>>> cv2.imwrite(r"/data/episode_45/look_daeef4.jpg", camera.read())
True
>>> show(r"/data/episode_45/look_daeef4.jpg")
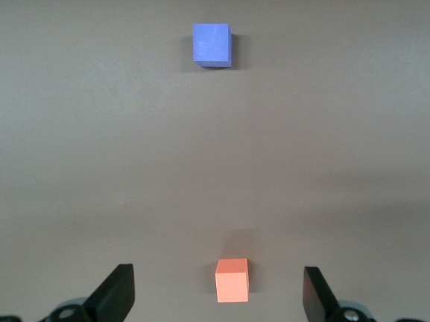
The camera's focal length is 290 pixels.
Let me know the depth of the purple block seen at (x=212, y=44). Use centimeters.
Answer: Around 48.1 cm.
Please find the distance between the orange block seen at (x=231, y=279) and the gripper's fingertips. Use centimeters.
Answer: Looks like 43.1 cm.
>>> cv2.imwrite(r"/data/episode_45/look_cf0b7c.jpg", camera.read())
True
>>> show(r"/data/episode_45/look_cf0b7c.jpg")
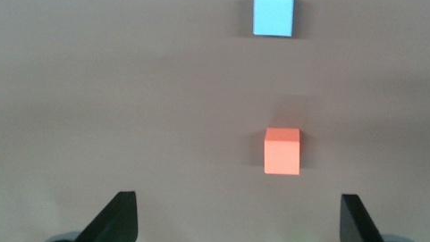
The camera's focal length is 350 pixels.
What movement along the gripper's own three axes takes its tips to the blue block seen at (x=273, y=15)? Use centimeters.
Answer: Approximately 2.7 cm right, 10.9 cm up and 39.2 cm forward.
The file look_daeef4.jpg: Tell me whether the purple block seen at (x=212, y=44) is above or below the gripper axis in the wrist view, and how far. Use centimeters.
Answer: Approximately 22.5 cm up.
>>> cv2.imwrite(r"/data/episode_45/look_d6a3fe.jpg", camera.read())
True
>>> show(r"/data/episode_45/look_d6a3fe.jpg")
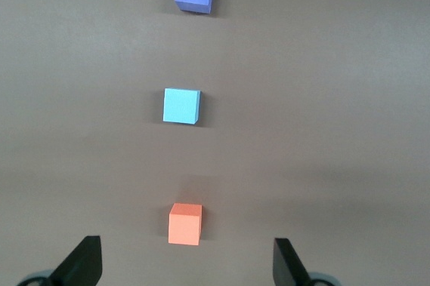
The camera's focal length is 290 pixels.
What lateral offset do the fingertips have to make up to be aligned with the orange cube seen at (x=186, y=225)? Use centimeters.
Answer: I'd say 3.2 cm left.
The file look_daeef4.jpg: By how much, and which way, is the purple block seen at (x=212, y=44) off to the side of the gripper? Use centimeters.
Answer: Roughly 3.2 cm left for the purple block seen at (x=212, y=44).
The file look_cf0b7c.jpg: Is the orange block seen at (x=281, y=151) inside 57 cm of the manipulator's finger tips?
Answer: Yep
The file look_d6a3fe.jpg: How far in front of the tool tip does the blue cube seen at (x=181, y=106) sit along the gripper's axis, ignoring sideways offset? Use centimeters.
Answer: The blue cube seen at (x=181, y=106) is 38.3 cm ahead.
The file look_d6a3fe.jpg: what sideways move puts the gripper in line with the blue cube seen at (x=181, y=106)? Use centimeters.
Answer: About 3.8 cm left.
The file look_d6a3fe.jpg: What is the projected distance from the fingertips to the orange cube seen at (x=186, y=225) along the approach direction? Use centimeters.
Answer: Something like 40.2 cm.
